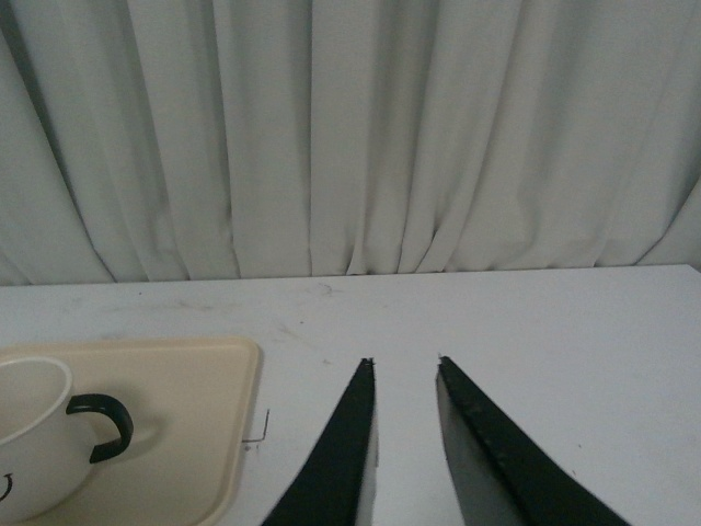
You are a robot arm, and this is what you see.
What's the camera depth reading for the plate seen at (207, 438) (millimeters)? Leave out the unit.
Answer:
391
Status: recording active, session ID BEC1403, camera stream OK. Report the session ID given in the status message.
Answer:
The session ID is BEC1403.
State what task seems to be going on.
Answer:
A gripper seems to be moving a mug onto or off a tray on a white table.
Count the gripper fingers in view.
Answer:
Two gripper fingers
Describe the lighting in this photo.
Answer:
Dim, soft and fairly even
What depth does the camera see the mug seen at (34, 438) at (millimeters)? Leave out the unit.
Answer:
286
